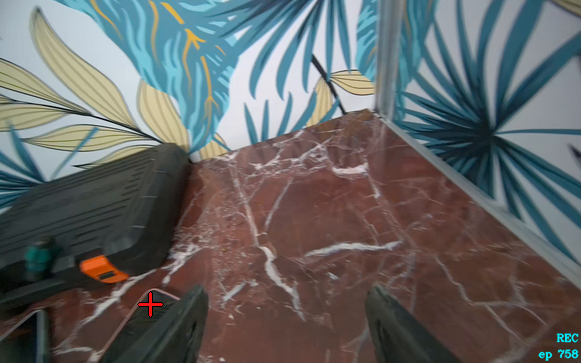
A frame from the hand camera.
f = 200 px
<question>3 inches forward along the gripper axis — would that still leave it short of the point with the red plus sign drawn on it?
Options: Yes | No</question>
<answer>Yes</answer>
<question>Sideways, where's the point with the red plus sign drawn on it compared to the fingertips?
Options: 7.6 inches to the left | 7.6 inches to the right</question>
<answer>7.6 inches to the left</answer>
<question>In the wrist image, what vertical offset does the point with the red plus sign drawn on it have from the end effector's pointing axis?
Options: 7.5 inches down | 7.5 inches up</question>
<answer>7.5 inches down</answer>
